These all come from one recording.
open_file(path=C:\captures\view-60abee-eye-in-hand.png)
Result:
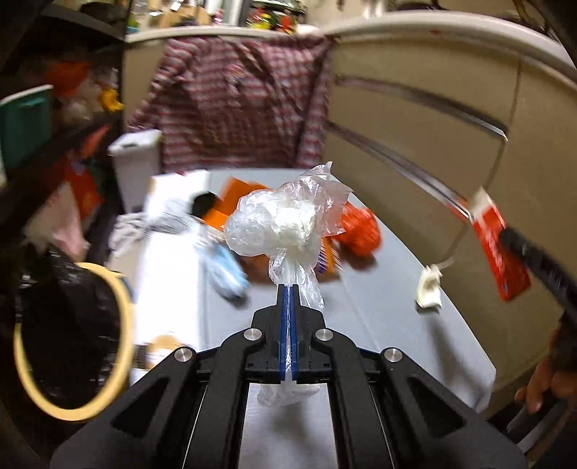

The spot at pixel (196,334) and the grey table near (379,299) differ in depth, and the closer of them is the spot at pixel (196,334).
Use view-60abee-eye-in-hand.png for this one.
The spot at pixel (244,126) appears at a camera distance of 88.0 cm.
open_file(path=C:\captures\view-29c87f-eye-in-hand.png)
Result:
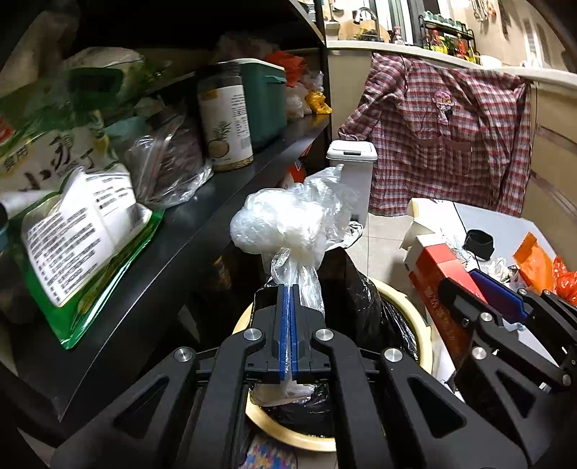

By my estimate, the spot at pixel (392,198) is 99.4 cm from the camera.
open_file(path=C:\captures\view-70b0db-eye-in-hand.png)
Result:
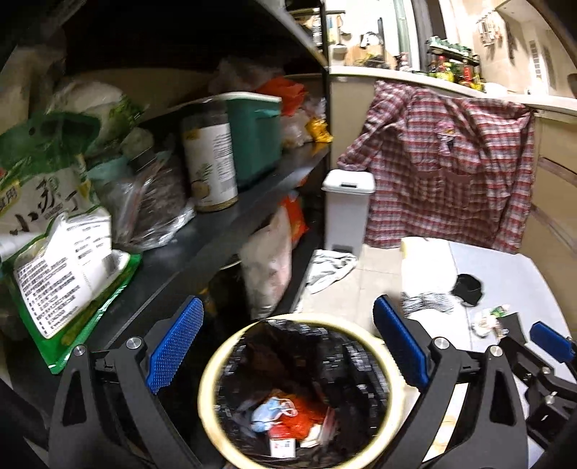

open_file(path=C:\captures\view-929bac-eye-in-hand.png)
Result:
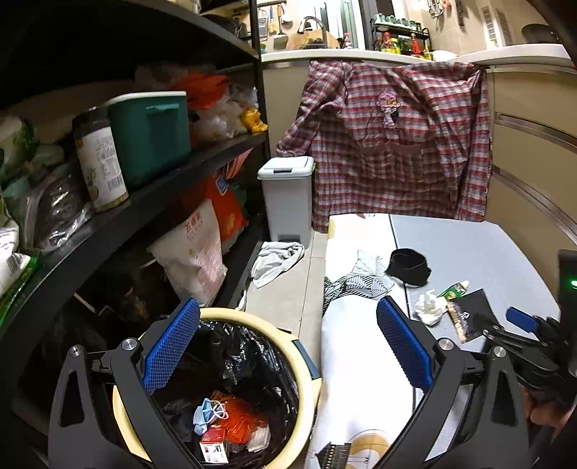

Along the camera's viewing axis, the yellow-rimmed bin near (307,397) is 19.9 cm out.
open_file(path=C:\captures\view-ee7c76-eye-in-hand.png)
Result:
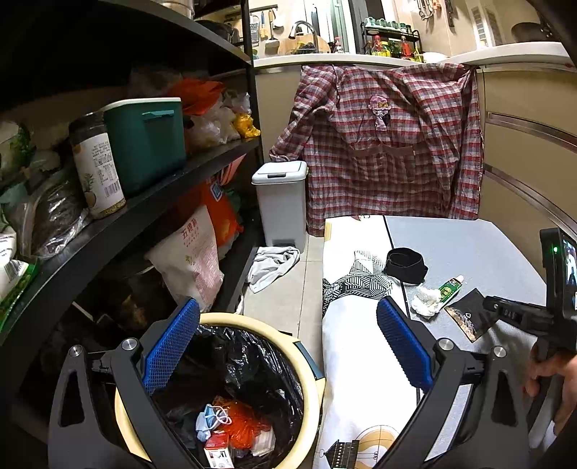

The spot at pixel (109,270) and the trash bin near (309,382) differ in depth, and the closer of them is the trash bin near (309,382).
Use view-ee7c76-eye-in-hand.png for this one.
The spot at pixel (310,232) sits 102.3 cm from the camera.
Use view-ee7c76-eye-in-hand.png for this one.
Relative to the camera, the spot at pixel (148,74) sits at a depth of 38.6 cm.
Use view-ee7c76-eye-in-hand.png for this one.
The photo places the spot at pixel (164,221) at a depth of 44.8 cm.
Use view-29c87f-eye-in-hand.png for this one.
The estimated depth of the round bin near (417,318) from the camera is 26.9 cm.
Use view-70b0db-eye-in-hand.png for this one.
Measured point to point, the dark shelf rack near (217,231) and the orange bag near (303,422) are 39.8 cm apart.
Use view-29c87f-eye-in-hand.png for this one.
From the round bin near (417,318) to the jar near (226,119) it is 38.1 cm.
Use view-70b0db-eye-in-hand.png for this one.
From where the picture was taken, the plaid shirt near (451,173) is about 73.0 cm away.
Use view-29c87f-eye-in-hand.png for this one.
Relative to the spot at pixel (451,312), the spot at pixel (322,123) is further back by 60.4 cm.
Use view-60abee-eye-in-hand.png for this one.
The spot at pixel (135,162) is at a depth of 65.4 cm.
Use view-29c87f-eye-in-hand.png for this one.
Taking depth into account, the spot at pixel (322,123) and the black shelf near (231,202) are 62.3 cm apart.
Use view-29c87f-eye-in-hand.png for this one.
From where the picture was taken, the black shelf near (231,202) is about 22.0 cm away.
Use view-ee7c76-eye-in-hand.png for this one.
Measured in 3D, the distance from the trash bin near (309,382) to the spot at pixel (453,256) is 34.5 cm.
